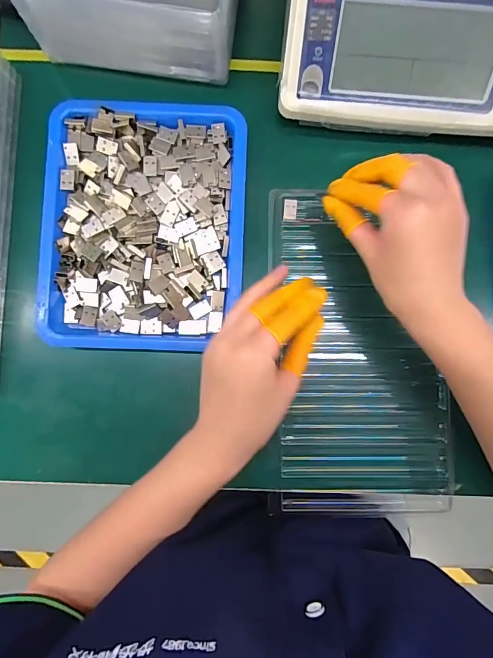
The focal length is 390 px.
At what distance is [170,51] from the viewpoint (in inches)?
13.44

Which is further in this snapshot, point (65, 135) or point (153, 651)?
point (65, 135)

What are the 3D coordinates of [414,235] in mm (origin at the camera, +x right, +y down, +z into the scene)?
(108, -60, 249)

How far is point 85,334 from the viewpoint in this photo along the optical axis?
0.341m

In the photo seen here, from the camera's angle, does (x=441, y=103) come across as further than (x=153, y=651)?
Yes

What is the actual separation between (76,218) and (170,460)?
0.728ft

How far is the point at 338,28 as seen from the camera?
307mm

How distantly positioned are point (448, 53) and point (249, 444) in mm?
349

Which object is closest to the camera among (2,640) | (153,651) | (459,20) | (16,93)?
(153,651)

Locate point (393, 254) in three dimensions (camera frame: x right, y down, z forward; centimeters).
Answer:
(10.0, -5.0, 26.4)

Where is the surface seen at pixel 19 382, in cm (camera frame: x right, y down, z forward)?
(-20.6, 4.8, 35.2)

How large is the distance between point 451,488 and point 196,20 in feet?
1.514

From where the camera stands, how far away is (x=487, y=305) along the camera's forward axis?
38.6cm

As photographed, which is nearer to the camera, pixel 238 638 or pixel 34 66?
pixel 238 638

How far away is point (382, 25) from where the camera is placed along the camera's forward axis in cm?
30.8

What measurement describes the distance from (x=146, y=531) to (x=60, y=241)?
24.7 centimetres

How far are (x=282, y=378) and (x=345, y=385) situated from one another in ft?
0.530

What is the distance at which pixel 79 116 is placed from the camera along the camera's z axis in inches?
13.73

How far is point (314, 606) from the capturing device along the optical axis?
0.712 ft

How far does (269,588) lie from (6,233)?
0.358 meters

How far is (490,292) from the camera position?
378 millimetres

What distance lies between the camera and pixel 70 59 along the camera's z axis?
1.170 feet

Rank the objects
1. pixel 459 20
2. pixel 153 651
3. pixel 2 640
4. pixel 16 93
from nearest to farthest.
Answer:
pixel 153 651
pixel 2 640
pixel 459 20
pixel 16 93
